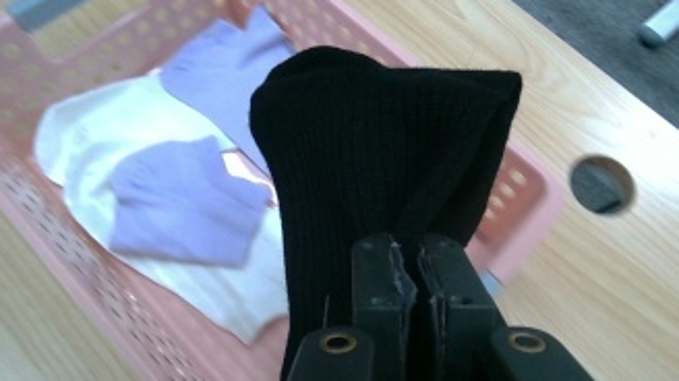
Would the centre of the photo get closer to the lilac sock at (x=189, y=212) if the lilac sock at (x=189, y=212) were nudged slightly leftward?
No
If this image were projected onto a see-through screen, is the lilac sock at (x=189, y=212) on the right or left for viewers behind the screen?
Right
